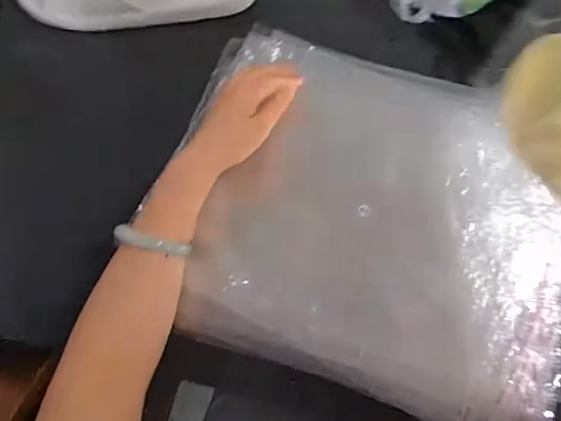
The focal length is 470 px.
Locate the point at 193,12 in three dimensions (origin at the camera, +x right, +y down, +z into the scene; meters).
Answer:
(-0.101, -0.234, 0.571)

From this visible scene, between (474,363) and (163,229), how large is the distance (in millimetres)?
306

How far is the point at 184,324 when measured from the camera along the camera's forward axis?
1.467 feet

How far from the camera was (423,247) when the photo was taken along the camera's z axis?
433 mm

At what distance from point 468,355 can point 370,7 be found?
16.00 inches

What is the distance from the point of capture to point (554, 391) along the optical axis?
386 mm

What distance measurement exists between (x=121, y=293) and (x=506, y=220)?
0.366m

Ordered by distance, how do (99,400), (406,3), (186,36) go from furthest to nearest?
(186,36) > (406,3) > (99,400)

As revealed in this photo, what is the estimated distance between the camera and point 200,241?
0.460 m

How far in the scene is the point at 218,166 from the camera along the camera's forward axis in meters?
0.465

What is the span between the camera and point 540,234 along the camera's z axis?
429 mm

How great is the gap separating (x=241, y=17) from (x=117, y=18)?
14.1 centimetres

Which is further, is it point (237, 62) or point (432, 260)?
point (237, 62)

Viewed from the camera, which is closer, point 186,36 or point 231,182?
point 231,182

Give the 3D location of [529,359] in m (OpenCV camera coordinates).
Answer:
(0.219, 0.131, 0.390)

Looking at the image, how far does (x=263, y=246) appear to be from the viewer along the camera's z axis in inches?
17.97

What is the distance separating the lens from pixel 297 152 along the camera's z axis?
477 mm

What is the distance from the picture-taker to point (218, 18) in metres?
0.577

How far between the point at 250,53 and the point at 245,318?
295 mm

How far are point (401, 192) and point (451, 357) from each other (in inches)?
6.35

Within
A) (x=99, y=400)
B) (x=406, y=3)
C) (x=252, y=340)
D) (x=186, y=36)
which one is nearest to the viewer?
(x=99, y=400)

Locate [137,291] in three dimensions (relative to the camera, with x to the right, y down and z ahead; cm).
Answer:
(-12.9, 7.4, 43.3)

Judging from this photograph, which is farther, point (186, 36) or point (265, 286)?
point (186, 36)
